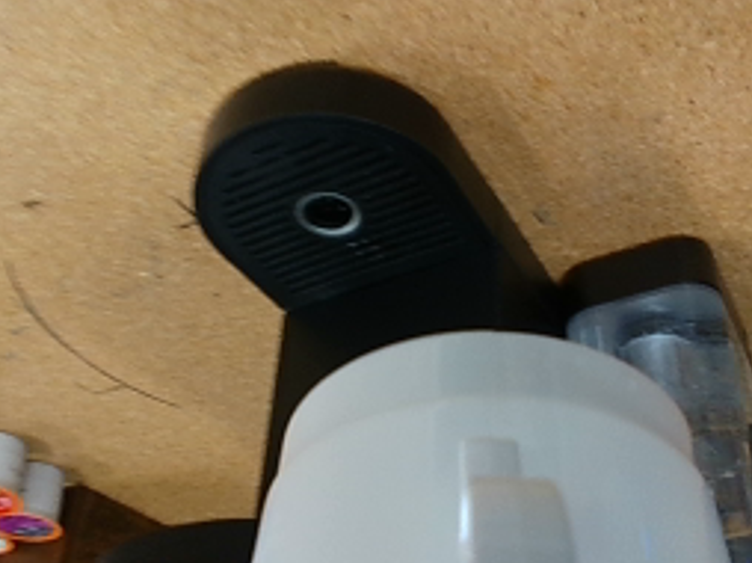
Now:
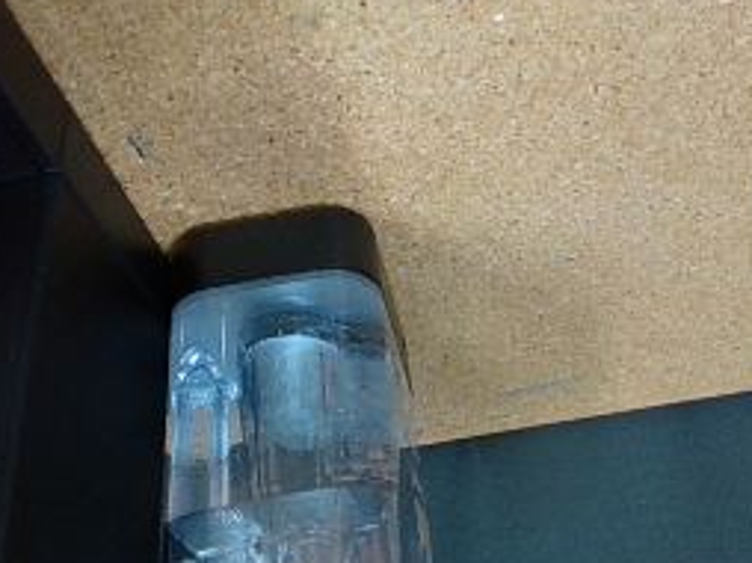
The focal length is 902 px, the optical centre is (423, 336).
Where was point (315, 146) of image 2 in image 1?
[661, 197]
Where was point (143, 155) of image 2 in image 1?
[542, 222]
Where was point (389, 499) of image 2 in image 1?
[742, 449]
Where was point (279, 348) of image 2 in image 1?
[645, 344]
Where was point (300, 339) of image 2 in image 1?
[660, 336]
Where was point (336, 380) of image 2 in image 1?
[690, 365]
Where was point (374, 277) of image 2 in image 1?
[714, 284]
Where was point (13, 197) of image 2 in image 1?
[472, 262]
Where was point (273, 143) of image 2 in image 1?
[631, 200]
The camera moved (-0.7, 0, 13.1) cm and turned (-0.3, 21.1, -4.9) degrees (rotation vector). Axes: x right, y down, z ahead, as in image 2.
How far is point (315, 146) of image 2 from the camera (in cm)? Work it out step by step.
Same point in image 1: (661, 197)
Lens distortion: small
With the camera's turn undone = (661, 197) rotated by (0.3, -21.1, 4.9) degrees = (334, 202)
Disparity in y = 202 - 146 = 56 px
Pixels from centre = 202 - 336 = -134 px
Depth = (focal length · move down - pixels from centre · move ahead) / disparity = (902 · 0 - (-134) · 13.1) / 56 = (0 - (-1755.4)) / 56 = 1755.4 / 56 = 31.3 cm
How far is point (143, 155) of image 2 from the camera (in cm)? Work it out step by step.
Same point in image 1: (542, 222)
Lens distortion: small
With the camera's turn undone = (542, 222) rotated by (0.3, -21.1, 4.9) degrees = (215, 211)
Disparity in x = 215 - 143 = 72 px
Pixels from centre = 215 - 423 = -208 px
Depth = (focal length · move right - pixels from centre · move ahead) / disparity = (902 · (-0.7) - (-208) · 13.1) / 72 = (-631.4 - (-2724.8)) / 72 = 2093.4 / 72 = 29.1 cm
